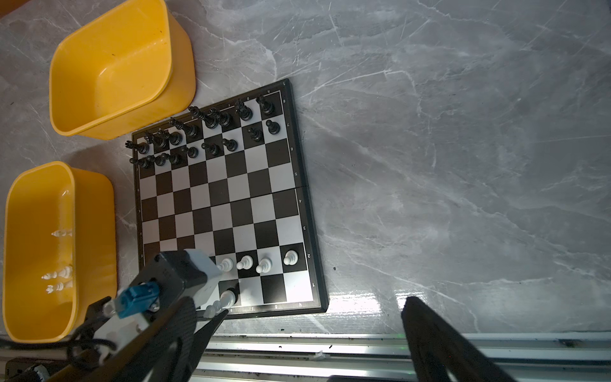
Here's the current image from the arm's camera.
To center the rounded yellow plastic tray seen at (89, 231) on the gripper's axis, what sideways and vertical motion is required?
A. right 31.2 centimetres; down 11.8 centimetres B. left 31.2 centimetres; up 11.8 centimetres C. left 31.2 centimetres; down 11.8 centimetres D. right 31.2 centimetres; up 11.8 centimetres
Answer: C. left 31.2 centimetres; down 11.8 centimetres
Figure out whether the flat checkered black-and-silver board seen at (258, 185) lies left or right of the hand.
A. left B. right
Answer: A. left
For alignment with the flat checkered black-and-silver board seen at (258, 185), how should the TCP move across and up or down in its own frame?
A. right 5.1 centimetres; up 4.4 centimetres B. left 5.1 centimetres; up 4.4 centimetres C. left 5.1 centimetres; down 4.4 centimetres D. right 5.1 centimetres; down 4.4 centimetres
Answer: C. left 5.1 centimetres; down 4.4 centimetres
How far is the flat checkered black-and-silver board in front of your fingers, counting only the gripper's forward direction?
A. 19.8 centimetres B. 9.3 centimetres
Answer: A. 19.8 centimetres
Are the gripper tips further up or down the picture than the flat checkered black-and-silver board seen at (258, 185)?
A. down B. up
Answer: A. down
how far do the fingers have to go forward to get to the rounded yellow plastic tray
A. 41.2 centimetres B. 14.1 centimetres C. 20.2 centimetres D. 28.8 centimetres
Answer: C. 20.2 centimetres
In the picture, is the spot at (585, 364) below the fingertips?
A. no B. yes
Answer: B. yes
